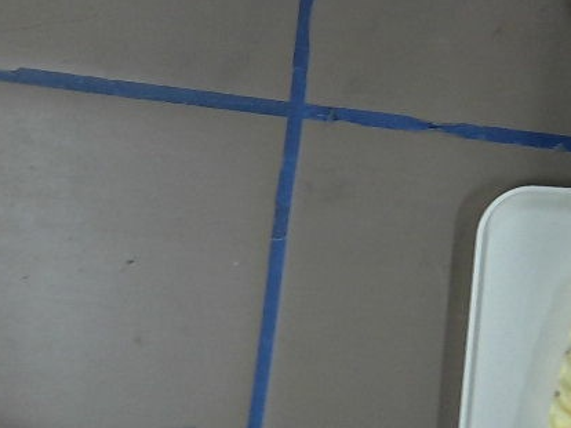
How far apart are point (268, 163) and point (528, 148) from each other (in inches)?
6.81

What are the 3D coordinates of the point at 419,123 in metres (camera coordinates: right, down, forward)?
(0.088, -0.059, 0.414)

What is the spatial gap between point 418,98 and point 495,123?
54mm

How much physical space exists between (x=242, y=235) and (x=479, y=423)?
20.7 centimetres

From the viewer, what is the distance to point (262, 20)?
1.341 ft

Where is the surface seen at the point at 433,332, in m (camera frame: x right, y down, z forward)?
(0.101, 0.080, 0.430)

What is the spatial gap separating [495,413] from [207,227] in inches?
9.20

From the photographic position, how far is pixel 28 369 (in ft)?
1.440

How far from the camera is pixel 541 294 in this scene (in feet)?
1.383

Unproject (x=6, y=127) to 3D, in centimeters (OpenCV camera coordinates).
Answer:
(-17.5, -5.4, 42.0)

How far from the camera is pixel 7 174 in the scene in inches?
16.68

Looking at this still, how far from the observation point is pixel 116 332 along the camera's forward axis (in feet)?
1.427

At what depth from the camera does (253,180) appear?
421mm

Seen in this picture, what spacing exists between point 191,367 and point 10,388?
0.119m

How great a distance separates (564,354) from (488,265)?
8.3 centimetres

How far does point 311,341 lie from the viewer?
1.420 feet

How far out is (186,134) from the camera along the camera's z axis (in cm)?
41.9

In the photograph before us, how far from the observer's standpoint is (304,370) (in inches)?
17.13
